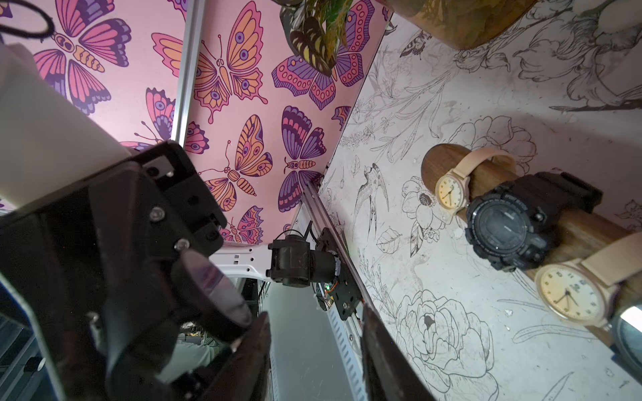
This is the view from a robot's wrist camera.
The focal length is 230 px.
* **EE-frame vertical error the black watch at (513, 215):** up by 1.0 cm
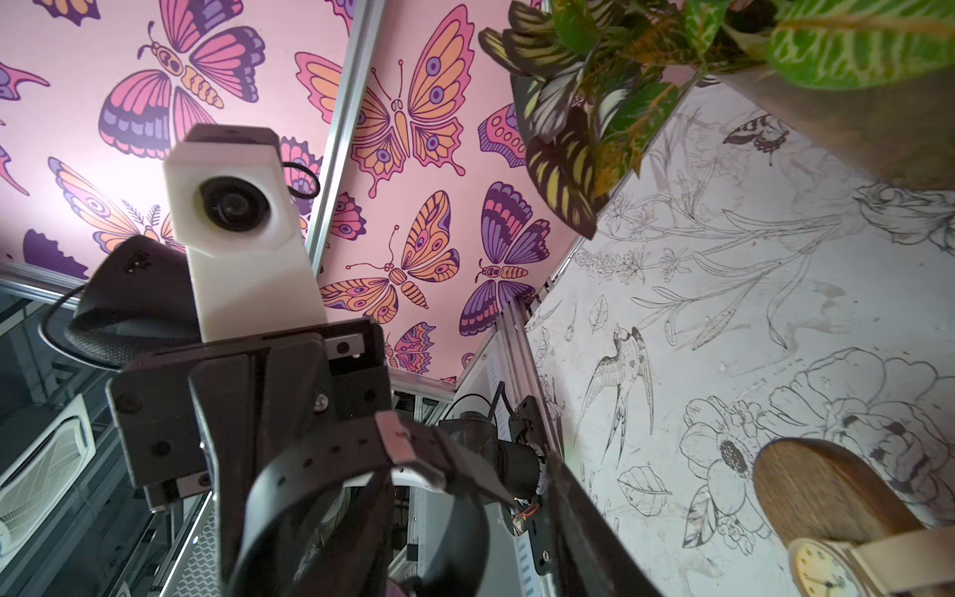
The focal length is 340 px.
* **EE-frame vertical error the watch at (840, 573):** down by 7.1 cm
